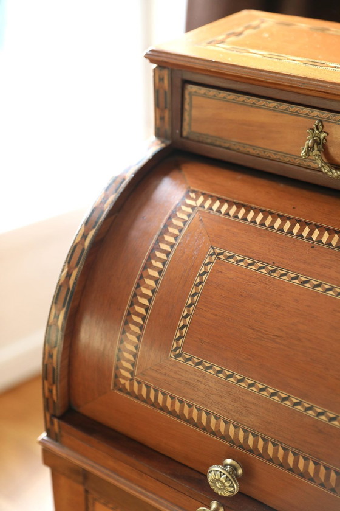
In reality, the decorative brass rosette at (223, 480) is 35mm wide.
